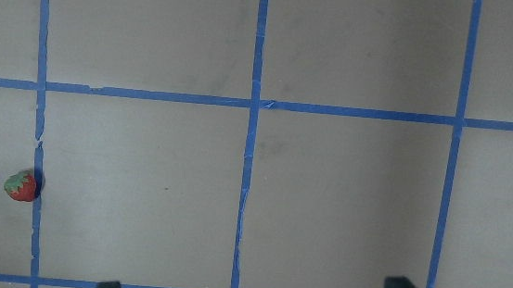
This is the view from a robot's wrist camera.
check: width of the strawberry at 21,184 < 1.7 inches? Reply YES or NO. YES
